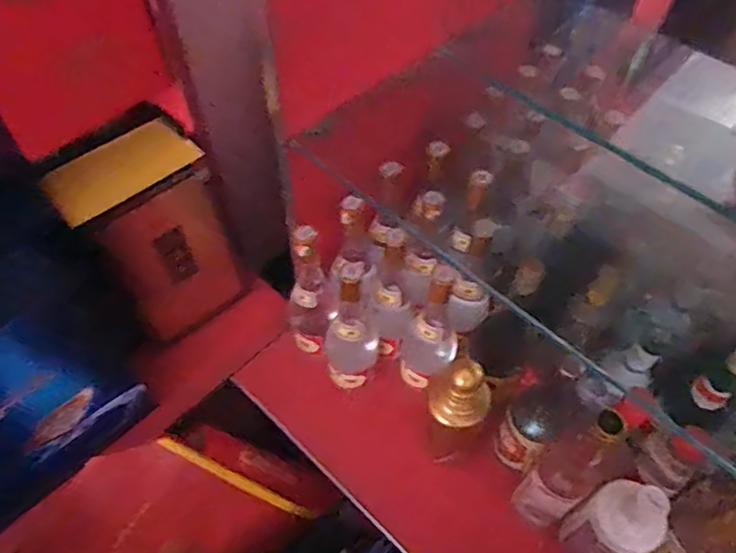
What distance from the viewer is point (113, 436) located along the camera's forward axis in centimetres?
80.5

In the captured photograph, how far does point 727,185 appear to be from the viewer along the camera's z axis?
116.7 centimetres

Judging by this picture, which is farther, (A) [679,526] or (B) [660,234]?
(B) [660,234]

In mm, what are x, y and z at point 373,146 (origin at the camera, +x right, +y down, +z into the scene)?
(8, -169, 744)

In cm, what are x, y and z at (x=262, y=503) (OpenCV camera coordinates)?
(-15.4, 33.3, 84.4)

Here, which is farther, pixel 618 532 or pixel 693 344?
pixel 693 344

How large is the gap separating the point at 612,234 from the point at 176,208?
62.0 centimetres

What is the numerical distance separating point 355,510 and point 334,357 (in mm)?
229

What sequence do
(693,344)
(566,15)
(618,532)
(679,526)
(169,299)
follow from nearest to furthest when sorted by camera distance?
(618,532) → (679,526) → (693,344) → (169,299) → (566,15)

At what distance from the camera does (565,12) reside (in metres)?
1.382

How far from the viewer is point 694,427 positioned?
27.24 inches

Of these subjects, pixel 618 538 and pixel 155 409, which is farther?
pixel 155 409

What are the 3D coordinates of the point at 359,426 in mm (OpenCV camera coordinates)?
(-12, 232, 884)

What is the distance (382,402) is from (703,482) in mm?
437

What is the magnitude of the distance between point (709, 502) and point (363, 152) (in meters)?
0.588

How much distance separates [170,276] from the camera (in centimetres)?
81.1

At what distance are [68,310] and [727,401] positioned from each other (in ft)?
2.623

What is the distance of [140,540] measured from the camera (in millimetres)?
791

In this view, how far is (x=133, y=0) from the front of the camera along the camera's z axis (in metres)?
0.586

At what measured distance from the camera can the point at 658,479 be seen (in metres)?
0.699

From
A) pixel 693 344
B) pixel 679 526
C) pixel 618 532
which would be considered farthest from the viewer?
pixel 693 344

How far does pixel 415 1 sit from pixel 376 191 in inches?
9.59

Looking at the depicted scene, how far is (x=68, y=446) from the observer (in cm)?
74.8
